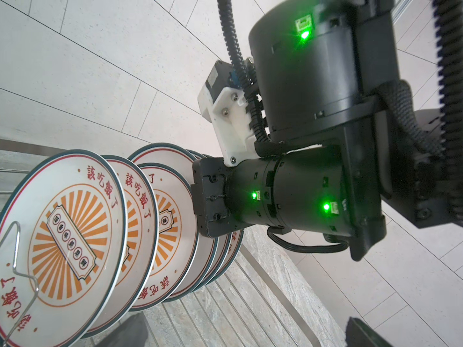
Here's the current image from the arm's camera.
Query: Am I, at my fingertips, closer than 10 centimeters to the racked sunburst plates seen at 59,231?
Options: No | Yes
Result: No
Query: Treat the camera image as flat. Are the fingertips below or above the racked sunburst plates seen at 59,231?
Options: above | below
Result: below
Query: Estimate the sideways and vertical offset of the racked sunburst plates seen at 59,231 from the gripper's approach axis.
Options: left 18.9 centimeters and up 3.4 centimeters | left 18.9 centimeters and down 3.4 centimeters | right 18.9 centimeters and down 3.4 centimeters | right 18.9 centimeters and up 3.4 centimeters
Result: left 18.9 centimeters and down 3.4 centimeters
